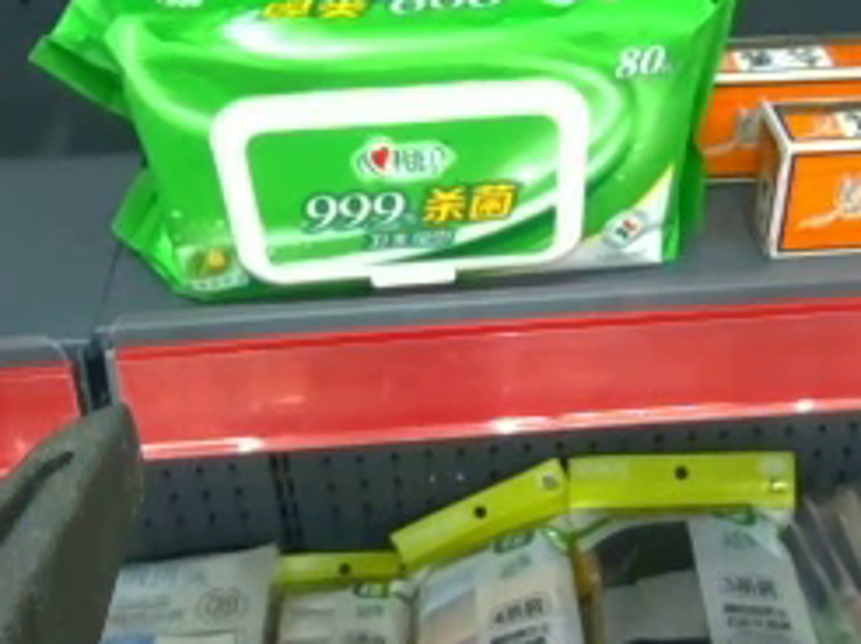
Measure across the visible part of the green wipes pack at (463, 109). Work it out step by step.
Physical size ≈ 17.4 cm
Opposite edges: (140, 144), (707, 84)
Size in pixels = √((707 - 140)² + (144 - 84)²) = 570 px
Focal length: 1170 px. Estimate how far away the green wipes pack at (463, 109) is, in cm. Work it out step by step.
Depth = focal length × physical size / size in pixels = 1170 × 17.4 / 570 = 35.7 cm
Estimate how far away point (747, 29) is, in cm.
58.5
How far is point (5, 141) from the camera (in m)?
0.51
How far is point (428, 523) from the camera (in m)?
0.81
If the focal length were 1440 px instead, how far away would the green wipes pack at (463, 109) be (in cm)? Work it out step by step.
Depth = focal length × physical size / size in pixels = 1440 × 17.4 / 570 = 44.0 cm
